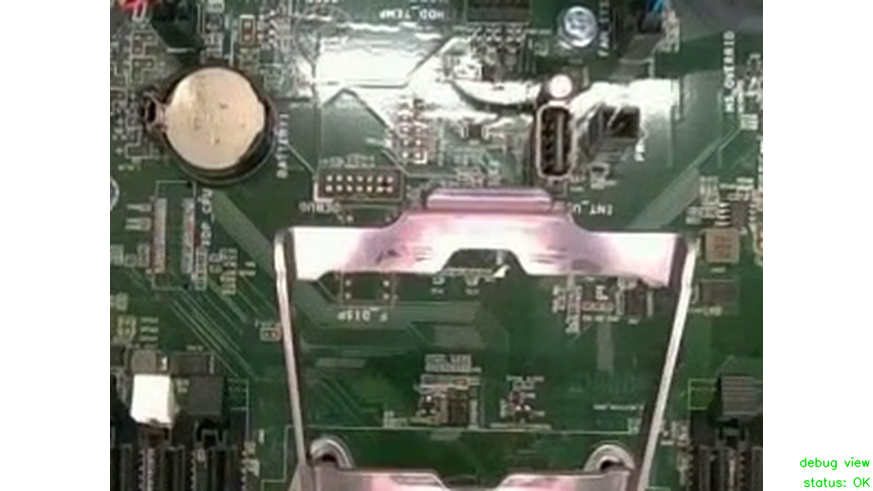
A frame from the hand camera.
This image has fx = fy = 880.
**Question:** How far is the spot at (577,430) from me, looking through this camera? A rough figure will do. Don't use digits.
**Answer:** seventeen centimetres

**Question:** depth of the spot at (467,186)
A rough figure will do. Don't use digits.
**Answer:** eighteen centimetres

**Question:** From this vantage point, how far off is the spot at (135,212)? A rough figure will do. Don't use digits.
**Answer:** seventeen centimetres

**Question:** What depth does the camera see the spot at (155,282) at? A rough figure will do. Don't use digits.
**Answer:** seventeen centimetres

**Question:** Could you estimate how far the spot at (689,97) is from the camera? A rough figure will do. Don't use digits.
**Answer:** eighteen centimetres

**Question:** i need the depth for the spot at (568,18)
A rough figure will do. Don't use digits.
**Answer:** eighteen centimetres

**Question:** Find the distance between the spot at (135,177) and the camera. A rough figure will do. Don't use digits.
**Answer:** eighteen centimetres

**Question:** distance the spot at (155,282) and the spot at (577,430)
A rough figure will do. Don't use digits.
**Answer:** nine centimetres

